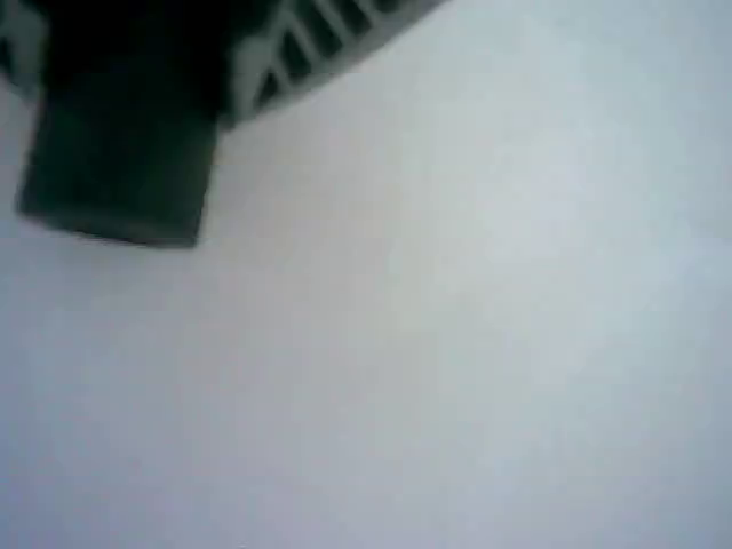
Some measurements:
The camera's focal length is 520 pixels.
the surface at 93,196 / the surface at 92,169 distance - 5 millimetres
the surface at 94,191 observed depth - 97 millimetres
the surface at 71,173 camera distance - 97 millimetres
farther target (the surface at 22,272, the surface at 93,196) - the surface at 22,272
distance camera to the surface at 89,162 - 97 millimetres
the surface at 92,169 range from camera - 97 millimetres
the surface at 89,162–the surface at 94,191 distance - 5 millimetres
